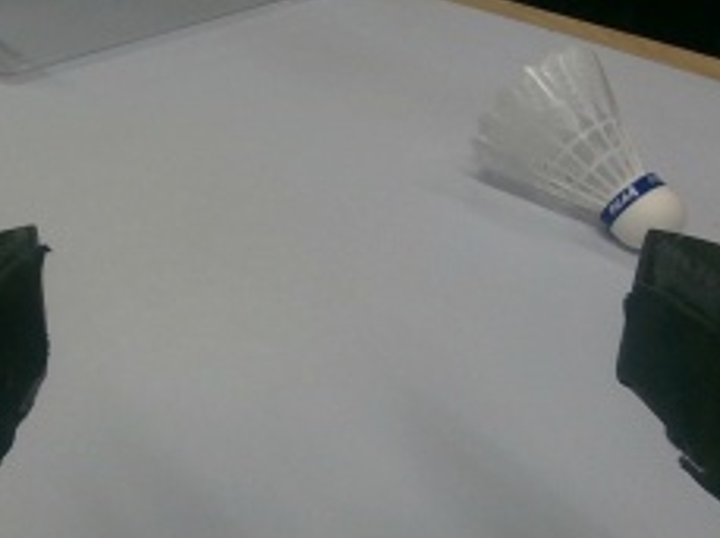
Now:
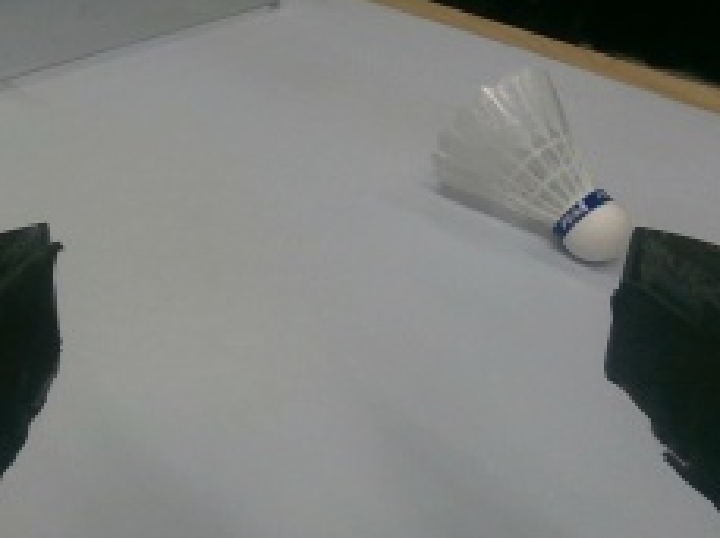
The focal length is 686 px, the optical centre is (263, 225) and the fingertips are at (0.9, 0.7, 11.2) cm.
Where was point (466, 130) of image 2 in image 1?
[508, 112]
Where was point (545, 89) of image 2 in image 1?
[593, 68]
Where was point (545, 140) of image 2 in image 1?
[592, 121]
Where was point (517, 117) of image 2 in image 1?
[562, 99]
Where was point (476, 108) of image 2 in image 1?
[518, 89]
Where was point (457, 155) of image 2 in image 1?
[498, 139]
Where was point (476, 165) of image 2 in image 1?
[518, 149]
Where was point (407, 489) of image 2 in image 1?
[430, 484]
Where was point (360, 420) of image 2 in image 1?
[384, 411]
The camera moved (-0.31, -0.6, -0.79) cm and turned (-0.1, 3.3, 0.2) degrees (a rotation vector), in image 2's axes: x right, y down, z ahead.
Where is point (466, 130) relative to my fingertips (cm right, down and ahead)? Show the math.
In image 1: (508, 112)
Lens distortion: small
With the camera's turn undone = (508, 112) rotated by (0.1, -3.3, -0.2) degrees = (464, 112)
Shift in y = 112 - 130 = -18 px
Pixels from centre = 112 - 225 = -113 px
Depth = (focal length * move down - pixels from centre * move ahead) / shift = (686 * (-0.6) - (-113) * (-0.79)) / (-18) = (-411.6 - 89.27) / (-18) = -500.87 / (-18) = 27.8 cm
Right of the camera = (x - centre x) * depth / focal length = (466 - 263) * 27.8 / 686 = 8.2 cm
Down from the camera = (y - centre y) * depth / focal length = (130 - 225) * 27.8 / 686 = -3.8 cm
From the fingertips = (right, down, depth) - fingertips = (8.2, -3.8, 27.8) - (0.9, 0.7, 11.2) = (7.3, -4.5, 16.6) cm
If I closed now, would that point be between the fingertips? no
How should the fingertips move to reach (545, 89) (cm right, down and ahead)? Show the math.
In image 1: (593, 68)
Lens distortion: small
With the camera's turn undone = (593, 68) rotated by (0.1, -3.3, -0.2) degrees = (545, 70)
Shift in y = 70 - 89 = -19 px
Pixels from centre = 70 - 225 = -155 px
Depth = (focal length * move down - pixels from centre * move ahead) / shift = (686 * (-0.6) - (-155) * (-0.79)) / (-19) = (-411.6 - 122.45) / (-19) = -534.05 / (-19) = 28.1 cm
Right of the camera = (x - centre x) * depth / focal length = (545 - 263) * 28.1 / 686 = 11.6 cm
Down from the camera = (y - centre y) * depth / focal length = (89 - 225) * 28.1 / 686 = -5.6 cm
From the fingertips = (right, down, depth) - fingertips = (11.6, -5.6, 28.1) - (0.9, 0.7, 11.2) = (10.7, -6.3, 16.9) cm
If I closed now, would that point be between the fingertips? no
